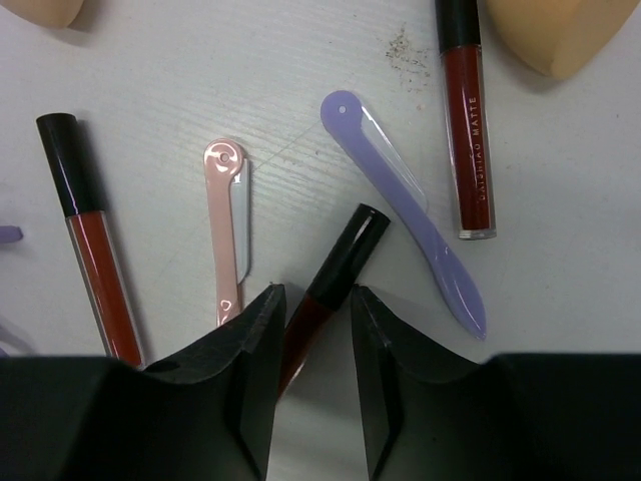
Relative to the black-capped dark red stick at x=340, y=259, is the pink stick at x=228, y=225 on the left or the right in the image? Left
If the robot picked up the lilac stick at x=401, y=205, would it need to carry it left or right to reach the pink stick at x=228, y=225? Left
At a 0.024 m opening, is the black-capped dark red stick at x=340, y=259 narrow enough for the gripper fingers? Yes
